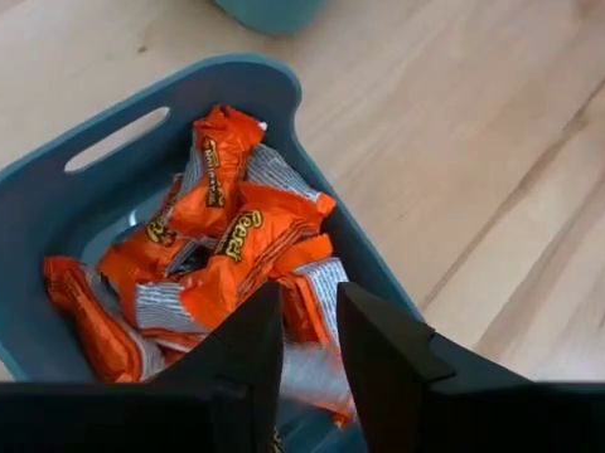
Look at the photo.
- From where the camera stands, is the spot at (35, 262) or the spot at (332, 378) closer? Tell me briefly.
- The spot at (35, 262), it seems.
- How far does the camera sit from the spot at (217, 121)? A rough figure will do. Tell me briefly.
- Close to 185 millimeters.
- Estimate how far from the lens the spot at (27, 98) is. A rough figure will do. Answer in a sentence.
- The depth is 203 millimeters.
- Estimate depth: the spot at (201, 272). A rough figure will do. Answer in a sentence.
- I'd say 165 millimeters.
